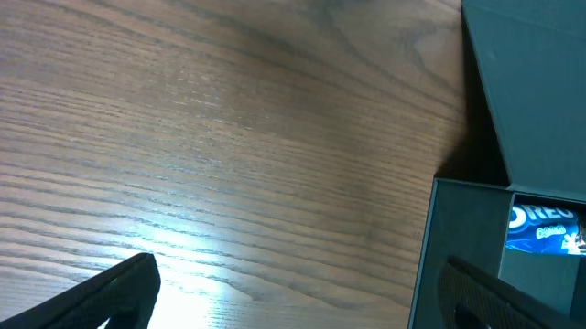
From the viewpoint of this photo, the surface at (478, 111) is 11.4 inches away.
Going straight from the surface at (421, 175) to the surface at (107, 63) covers 11.0 inches.
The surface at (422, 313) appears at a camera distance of 10.9 inches.
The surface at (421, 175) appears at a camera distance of 11.0 inches.
